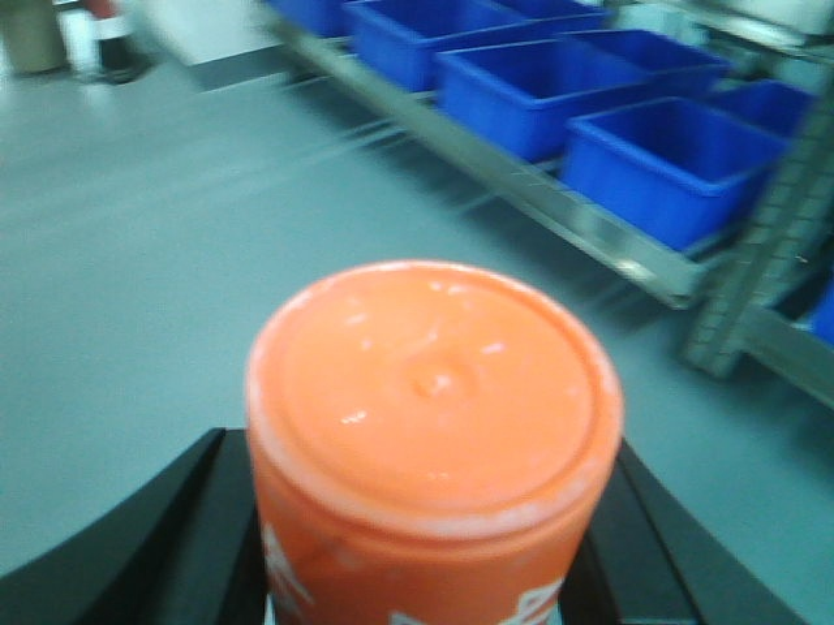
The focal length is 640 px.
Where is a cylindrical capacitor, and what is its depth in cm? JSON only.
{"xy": [433, 389], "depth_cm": 9.0}
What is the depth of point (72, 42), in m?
2.604
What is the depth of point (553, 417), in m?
0.088
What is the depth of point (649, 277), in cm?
140.3
